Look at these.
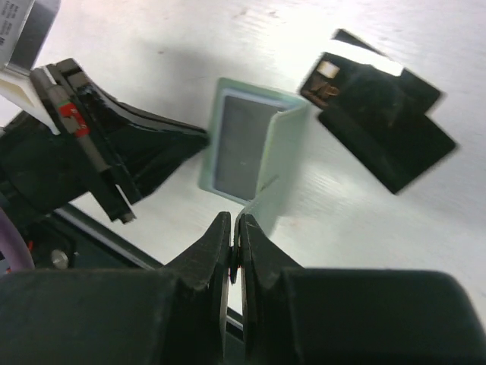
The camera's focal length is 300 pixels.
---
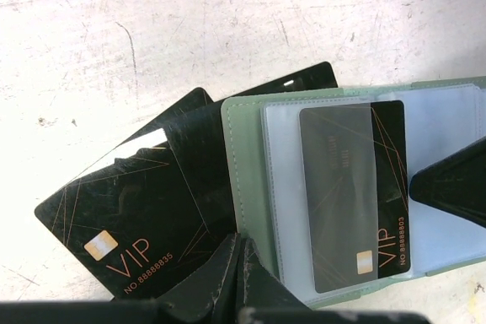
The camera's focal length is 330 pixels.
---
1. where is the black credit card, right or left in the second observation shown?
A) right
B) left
A
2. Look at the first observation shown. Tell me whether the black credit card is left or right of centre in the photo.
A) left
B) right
B
